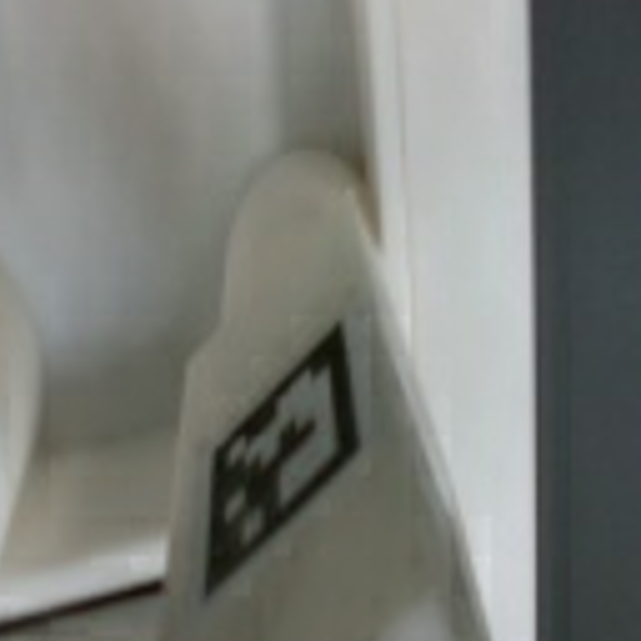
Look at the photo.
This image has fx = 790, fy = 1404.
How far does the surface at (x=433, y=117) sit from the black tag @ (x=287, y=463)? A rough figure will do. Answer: 2 inches
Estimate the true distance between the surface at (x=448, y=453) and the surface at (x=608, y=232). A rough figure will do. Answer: 2 inches
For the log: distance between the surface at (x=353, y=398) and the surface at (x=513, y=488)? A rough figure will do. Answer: 2 inches
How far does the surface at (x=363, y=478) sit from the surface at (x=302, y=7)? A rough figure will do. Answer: 3 inches
